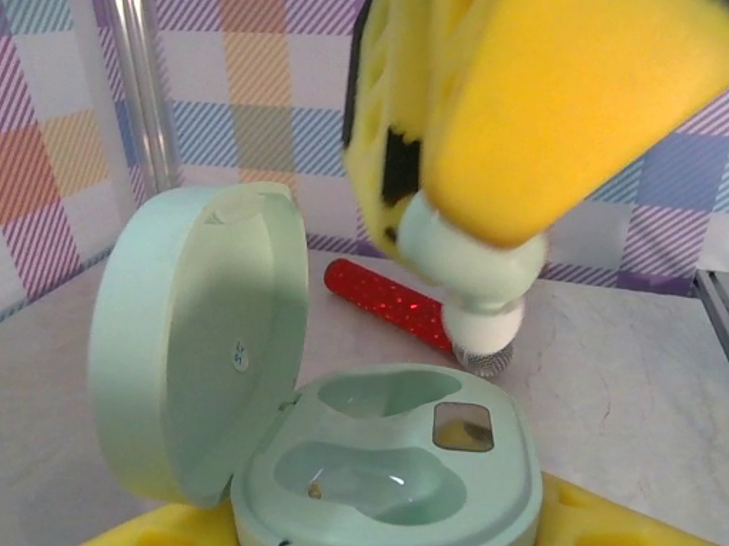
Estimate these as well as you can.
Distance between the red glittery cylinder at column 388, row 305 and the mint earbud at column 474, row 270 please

481 millimetres

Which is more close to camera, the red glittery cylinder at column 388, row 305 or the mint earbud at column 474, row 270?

the mint earbud

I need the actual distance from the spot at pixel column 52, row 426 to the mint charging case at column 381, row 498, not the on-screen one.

455 millimetres

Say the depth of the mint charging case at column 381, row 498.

67 millimetres

